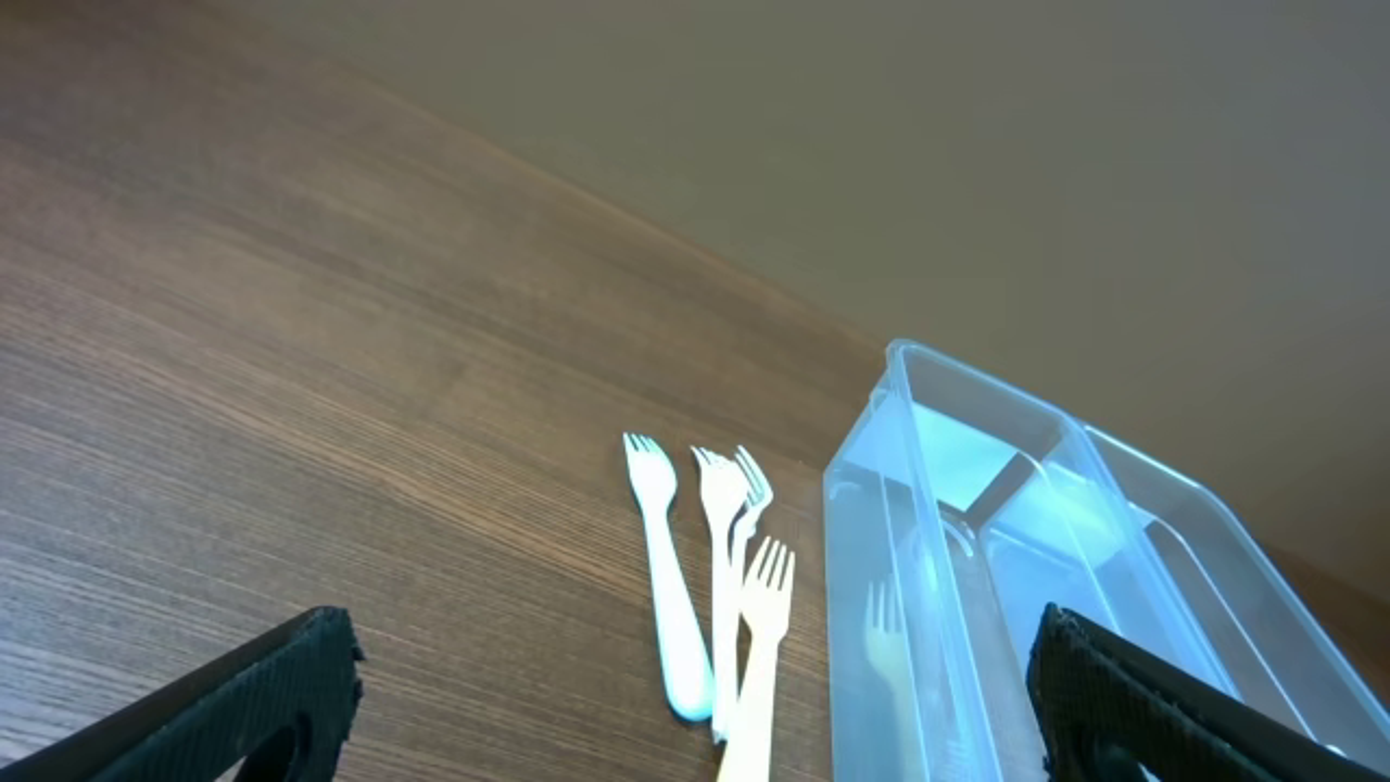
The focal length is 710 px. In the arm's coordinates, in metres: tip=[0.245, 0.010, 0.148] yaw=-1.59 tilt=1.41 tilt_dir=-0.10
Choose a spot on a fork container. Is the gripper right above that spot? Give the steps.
Fork container: at (1002, 513)
Spot straight below the gripper: below the image
Gap right in the image ≈ 0.299 m
Gap up in the image ≈ 0.272 m
Image right, in the arm's axes = (cos(yaw), sin(yaw)) = (cos(-1.59), sin(-1.59)) = (-0.019, -1.000)
Image up, in the arm's axes = (-sin(yaw), cos(yaw)) = (1.000, -0.019)
Move = gap right × image right + gap up × image up = 0.299 × (-0.019, -1.000) + 0.272 × (1.000, -0.019) = (0.266, -0.304) m
Target = tip + move = (0.245, 0.010) + (0.266, -0.304) = (0.511, -0.294) m
Length of the move = √(0.266² + (-0.304)²) = 0.404 m
Lined up (within 0.02 m)? 0.404 ≥ 0.02, so no
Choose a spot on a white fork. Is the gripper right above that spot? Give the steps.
White fork: at (722, 476)
Spot straight below the gripper: below the image
Gap right in the image ≈ 0.091 m
Gap up in the image ≈ 0.217 m
Image right, in the arm's axes = (cos(yaw), sin(yaw)) = (cos(-1.59), sin(-1.59)) = (-0.019, -1.000)
Image up, in the arm's axes = (-sin(yaw), cos(yaw)) = (1.000, -0.019)
Move = gap right × image right + gap up × image up = 0.091 × (-0.019, -1.000) + 0.217 × (1.000, -0.019) = (0.215, -0.095) m
Target = tip + move = (0.245, 0.010) + (0.215, -0.095) = (0.460, -0.085) m
Length of the move = √(0.215² + (-0.095)²) = 0.235 m
Lined up (within 0.02 m)? 0.235 ≥ 0.02, so no
